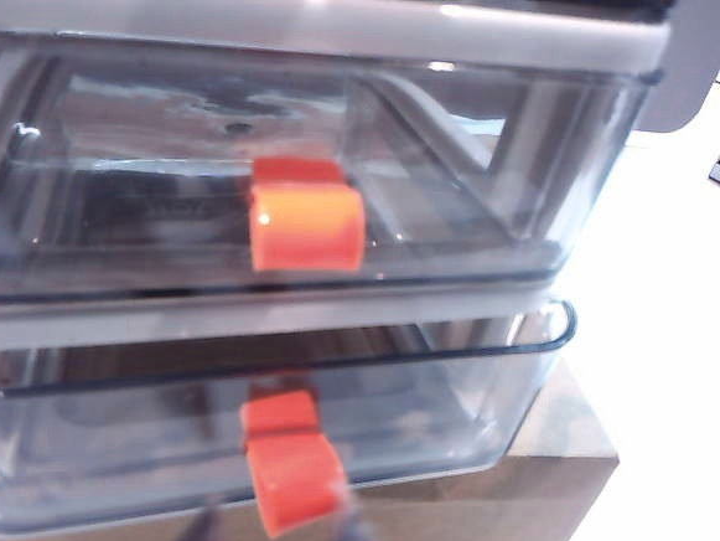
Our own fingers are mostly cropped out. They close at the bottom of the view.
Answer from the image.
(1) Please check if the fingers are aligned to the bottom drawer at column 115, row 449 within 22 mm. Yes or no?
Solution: No.
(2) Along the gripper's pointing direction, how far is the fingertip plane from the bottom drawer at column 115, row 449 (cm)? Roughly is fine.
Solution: 2 cm.
